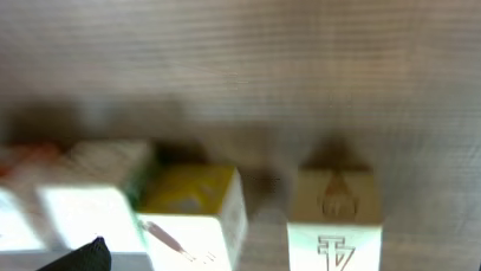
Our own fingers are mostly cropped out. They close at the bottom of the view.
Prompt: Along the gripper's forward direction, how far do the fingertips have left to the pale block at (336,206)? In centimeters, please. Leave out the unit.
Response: 3.9

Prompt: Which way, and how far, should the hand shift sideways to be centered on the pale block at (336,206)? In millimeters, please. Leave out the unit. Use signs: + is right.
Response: +15

